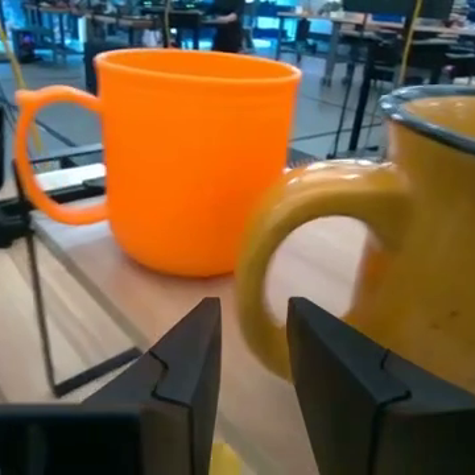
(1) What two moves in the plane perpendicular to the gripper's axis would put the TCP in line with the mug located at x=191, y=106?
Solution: left 2.1 cm; up 4.6 cm
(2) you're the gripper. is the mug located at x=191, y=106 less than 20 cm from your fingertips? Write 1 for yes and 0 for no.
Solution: 1
